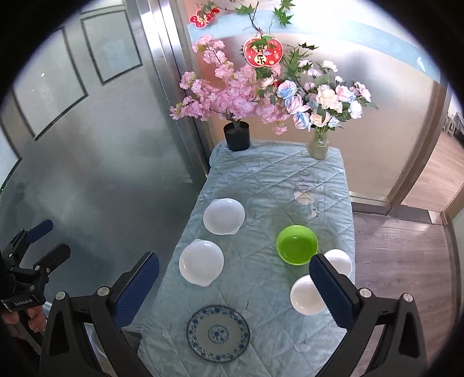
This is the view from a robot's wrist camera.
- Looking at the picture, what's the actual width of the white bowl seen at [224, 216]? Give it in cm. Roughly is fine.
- Something like 15 cm.
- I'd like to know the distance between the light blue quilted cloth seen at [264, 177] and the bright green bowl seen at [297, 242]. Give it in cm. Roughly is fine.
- Roughly 30 cm in a straight line.
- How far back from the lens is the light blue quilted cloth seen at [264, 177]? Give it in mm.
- The light blue quilted cloth seen at [264, 177] sits about 704 mm away.
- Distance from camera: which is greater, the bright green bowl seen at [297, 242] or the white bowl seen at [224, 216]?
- The white bowl lies farther out.
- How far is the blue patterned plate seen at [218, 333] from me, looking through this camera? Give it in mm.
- It's roughly 381 mm from the lens.
